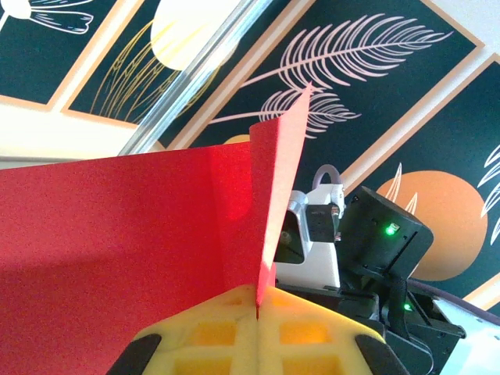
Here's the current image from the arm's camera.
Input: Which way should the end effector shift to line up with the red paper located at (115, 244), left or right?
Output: I'd say left.
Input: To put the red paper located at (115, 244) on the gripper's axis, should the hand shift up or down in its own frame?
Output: Move the gripper down.
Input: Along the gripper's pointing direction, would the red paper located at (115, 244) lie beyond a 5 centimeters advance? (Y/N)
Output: Y
